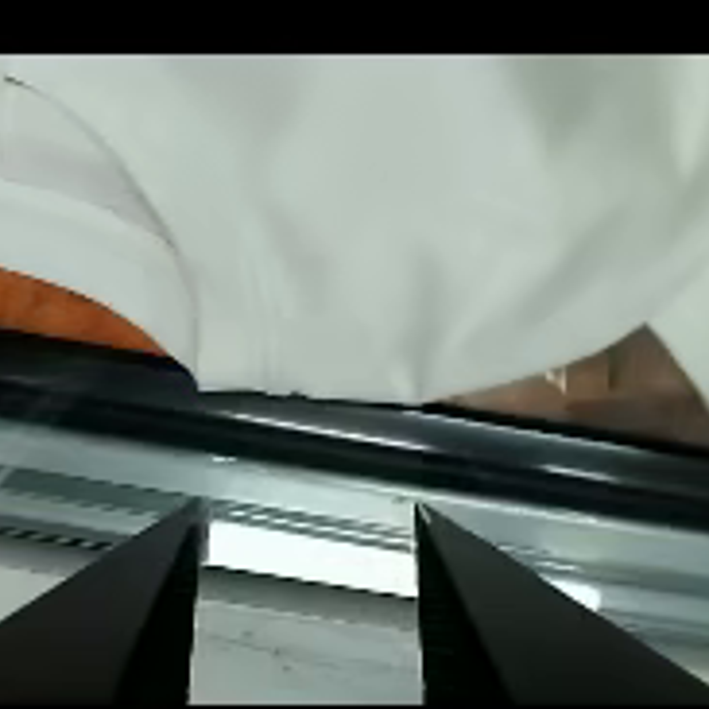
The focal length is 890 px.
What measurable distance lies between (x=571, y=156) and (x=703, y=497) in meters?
0.110

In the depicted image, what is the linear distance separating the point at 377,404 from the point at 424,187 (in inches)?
2.51

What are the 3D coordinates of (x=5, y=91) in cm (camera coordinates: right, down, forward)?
(-9.1, -6.9, 23.4)

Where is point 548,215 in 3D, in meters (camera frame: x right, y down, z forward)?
(0.051, -0.037, 0.242)

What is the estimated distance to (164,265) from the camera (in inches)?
9.69

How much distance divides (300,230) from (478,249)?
48 mm

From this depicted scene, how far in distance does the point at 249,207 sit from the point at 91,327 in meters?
0.059

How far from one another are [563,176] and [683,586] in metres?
0.132

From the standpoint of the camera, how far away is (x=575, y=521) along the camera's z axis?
0.271 meters

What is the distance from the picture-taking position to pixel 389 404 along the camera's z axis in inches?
10.36

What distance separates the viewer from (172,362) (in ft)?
0.846

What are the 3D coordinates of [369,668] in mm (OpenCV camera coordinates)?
(5, 102, 283)

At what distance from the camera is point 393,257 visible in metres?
0.246

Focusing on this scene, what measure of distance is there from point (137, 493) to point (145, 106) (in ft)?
0.372

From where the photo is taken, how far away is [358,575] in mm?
275

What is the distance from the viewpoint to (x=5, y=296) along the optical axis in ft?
0.827

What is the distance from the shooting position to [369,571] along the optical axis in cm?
27.5

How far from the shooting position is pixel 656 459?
0.875 feet
